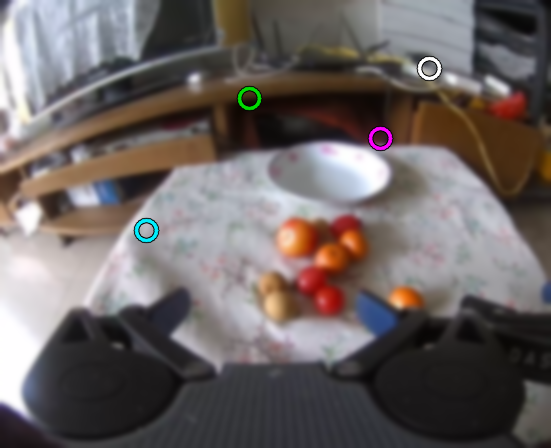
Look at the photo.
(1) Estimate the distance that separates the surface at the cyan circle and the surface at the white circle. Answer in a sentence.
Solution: The segment joining the surface at the cyan circle and the surface at the white circle has a length of 75.7 cm.
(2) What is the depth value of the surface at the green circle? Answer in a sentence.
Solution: Along the camera's viewing axis, the surface at the green circle is 44.4 cm out.
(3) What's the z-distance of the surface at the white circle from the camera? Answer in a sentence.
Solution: The z-distance from the camera to the surface at the white circle is 49.2 cm.
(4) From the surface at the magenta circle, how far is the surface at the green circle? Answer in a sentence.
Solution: The distance from the surface at the magenta circle to the surface at the green circle is 33.8 cm.
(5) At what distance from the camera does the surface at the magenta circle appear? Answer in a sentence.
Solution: The z-distance from the camera to the surface at the magenta circle is 57.4 cm.
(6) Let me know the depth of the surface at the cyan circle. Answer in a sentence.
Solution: The z-distance from the camera to the surface at the cyan circle is 33.0 cm.
